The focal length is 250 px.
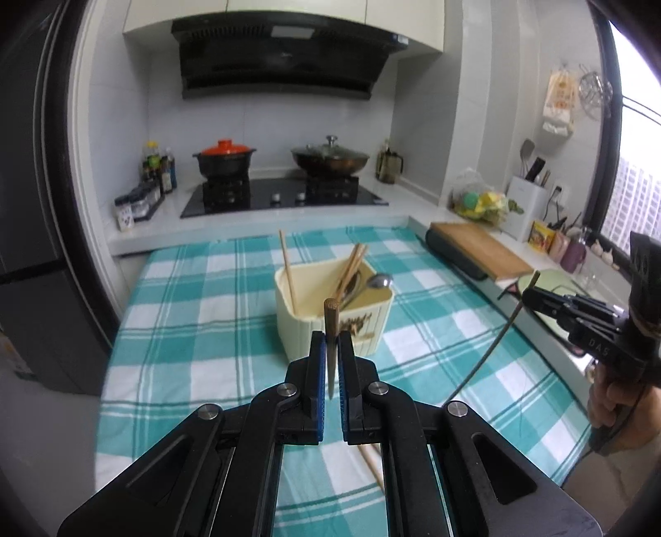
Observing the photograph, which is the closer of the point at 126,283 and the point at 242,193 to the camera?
the point at 126,283

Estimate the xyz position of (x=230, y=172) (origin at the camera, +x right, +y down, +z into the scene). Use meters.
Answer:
(-0.355, -0.368, 0.828)

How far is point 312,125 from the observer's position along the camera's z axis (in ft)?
3.638

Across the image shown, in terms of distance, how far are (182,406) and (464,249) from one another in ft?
2.413

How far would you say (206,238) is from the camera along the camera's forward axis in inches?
27.01

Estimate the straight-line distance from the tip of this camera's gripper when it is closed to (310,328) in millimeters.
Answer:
196

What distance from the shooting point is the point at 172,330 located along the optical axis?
41.7 centimetres

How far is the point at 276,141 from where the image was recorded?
43.46 inches

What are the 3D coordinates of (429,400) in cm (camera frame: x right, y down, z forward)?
(16.1, 20.3, 34.8)

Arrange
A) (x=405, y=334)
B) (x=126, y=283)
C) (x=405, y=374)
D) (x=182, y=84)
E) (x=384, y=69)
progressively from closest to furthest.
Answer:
1. (x=405, y=374)
2. (x=405, y=334)
3. (x=126, y=283)
4. (x=182, y=84)
5. (x=384, y=69)

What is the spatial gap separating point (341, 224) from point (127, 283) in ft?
2.484

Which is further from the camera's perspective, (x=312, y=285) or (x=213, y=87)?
(x=213, y=87)

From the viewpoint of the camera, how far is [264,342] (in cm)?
42.8

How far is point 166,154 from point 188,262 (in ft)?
2.184

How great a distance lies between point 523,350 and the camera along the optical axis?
0.430 m

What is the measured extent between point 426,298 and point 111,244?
90.7cm

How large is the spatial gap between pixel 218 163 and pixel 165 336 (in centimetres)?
64.0

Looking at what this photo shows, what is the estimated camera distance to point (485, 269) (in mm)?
567

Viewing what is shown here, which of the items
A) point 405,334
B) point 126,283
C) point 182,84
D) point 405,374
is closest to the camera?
point 405,374

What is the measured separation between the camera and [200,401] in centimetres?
31.4

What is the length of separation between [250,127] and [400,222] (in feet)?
2.684

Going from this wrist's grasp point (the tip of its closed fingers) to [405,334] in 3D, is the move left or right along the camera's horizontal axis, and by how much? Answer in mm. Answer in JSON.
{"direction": "right", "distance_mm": 150}

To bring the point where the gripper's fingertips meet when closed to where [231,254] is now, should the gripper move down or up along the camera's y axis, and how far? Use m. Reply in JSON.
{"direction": "up", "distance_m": 0.087}

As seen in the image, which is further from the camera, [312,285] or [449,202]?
[449,202]

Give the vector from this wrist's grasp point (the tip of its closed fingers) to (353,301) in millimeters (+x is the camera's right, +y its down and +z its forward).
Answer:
(41, 12, 291)

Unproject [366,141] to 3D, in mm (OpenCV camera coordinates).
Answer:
(205, -711, 1231)

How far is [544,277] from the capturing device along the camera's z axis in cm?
55.2
